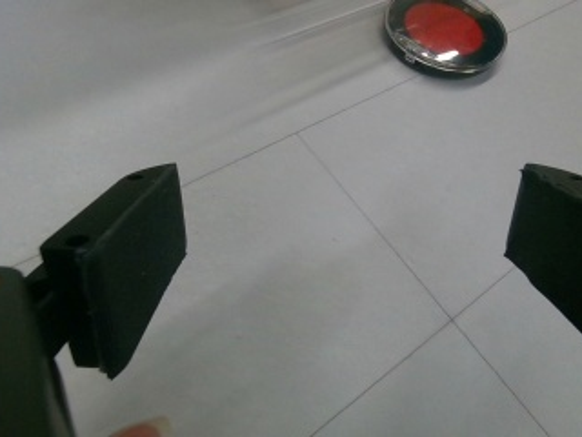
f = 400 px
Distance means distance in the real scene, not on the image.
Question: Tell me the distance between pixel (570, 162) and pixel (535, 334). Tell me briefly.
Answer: Best guess: 83 millimeters.

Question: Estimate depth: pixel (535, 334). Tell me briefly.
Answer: Estimated at 127 millimeters.

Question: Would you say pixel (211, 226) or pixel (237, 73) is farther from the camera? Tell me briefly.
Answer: Pixel (237, 73) is the more distant one.

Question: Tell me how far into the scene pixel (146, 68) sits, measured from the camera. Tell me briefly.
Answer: Somewhere near 174 millimeters.

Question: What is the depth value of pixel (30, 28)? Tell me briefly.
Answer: The camera is 182 millimeters from pixel (30, 28).

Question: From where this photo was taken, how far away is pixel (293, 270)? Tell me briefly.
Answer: Pixel (293, 270) sits about 132 millimeters away.

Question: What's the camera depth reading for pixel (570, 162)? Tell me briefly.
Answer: Roughly 163 millimeters.

